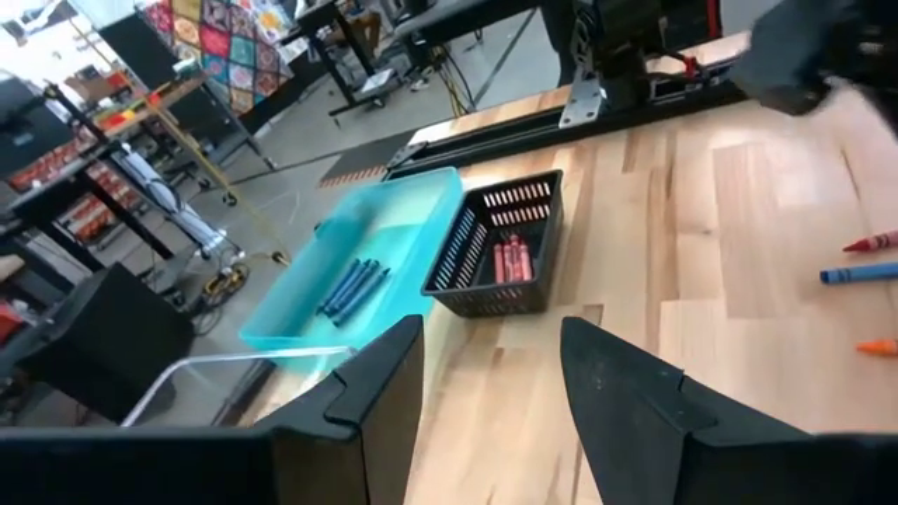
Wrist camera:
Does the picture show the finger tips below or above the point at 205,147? Below.
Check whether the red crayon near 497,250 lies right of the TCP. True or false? True.
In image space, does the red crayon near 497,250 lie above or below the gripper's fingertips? Above.
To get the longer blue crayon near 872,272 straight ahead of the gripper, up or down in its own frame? Down.
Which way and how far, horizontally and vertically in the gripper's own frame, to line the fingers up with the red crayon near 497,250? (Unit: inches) 1.3 in right / 3.9 in down.
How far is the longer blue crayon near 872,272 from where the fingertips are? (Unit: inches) 12.4 in.
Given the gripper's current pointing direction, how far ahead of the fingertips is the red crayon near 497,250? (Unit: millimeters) 348 mm.
